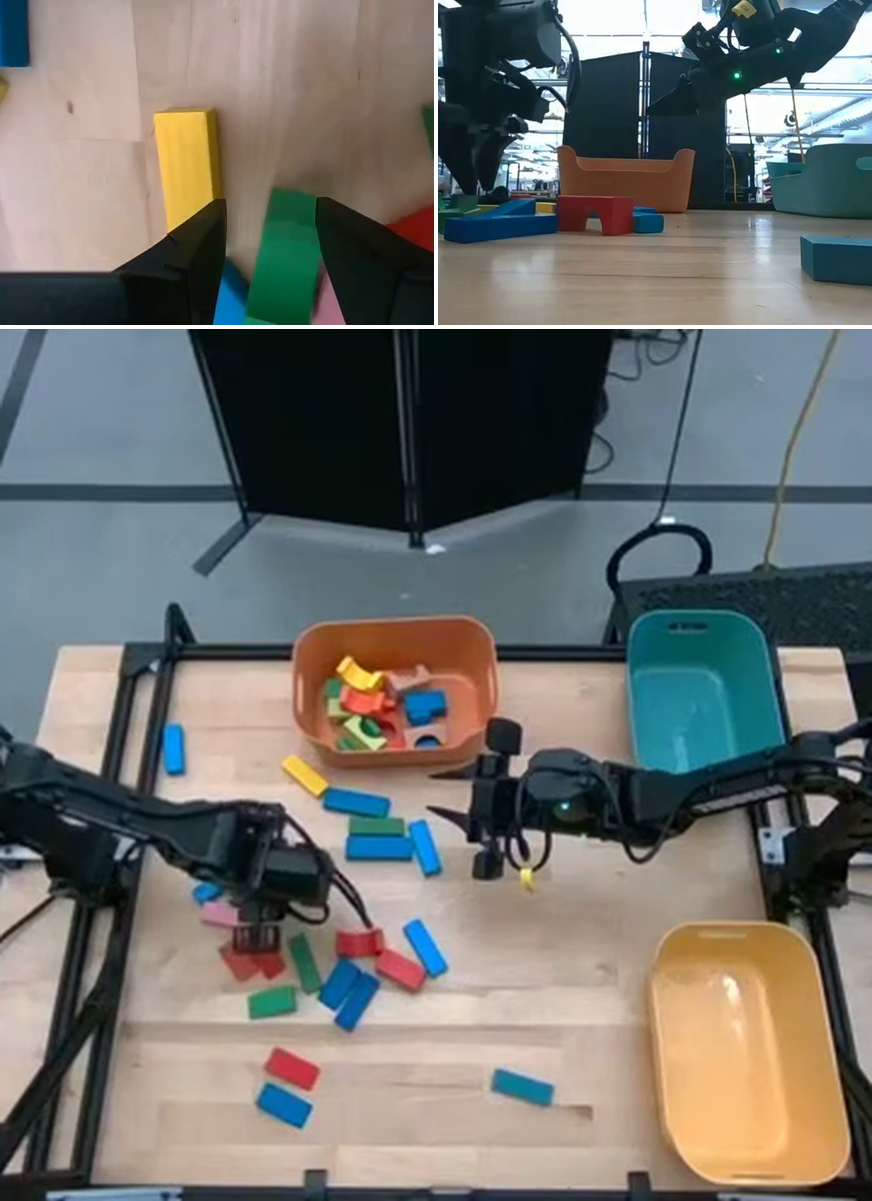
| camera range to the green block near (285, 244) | 4.6 inches |
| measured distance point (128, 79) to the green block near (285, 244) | 4.0 inches |
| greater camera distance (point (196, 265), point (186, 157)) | point (186, 157) |
